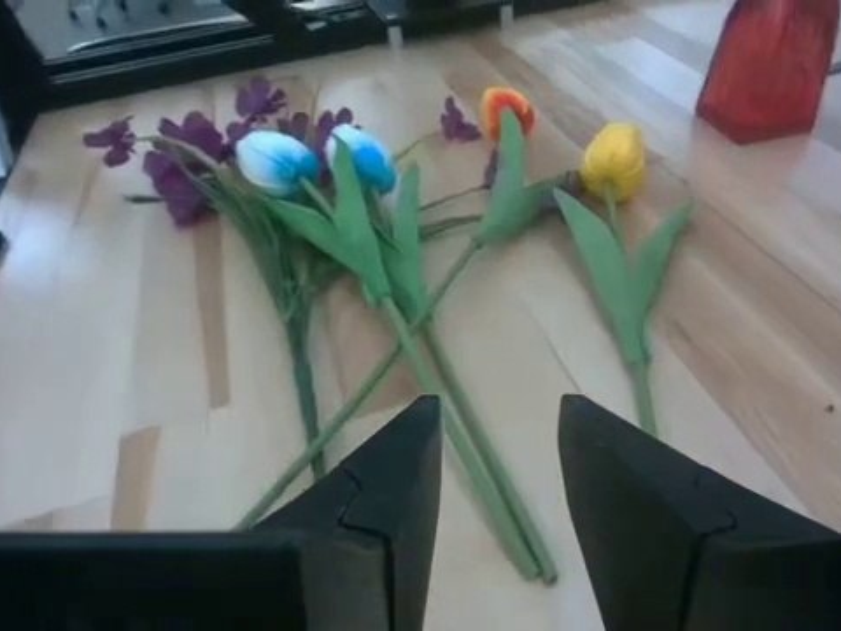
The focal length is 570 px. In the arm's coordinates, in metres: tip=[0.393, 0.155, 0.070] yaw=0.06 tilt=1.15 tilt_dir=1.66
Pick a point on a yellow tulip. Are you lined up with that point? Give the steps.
Yellow tulip: pixel (612, 162)
Where the gripper would land if lowered straight down: (502, 586)
Error right in the image ≈ 0.069 m
Error up in the image ≈ 0.198 m
Image right, in the arm's axes = (cos(yaw), sin(yaw)) = (cos(0.06), sin(0.06)) = (0.998, 0.060)
Image up, in the arm's axes = (-sin(yaw), cos(yaw)) = (-0.060, 0.998)
Move = error right × image right + error up × image up = 0.069 × (0.998, 0.060) + 0.198 × (-0.060, 0.998) = (0.057, 0.202) m
Target = tip + move = (0.393, 0.155) + (0.057, 0.202) = (0.450, 0.357) m
Distance to move = √(0.057² + 0.202²) = 0.210 m
Lined up (within 0.02 m)? 0.210 ≥ 0.02, so no
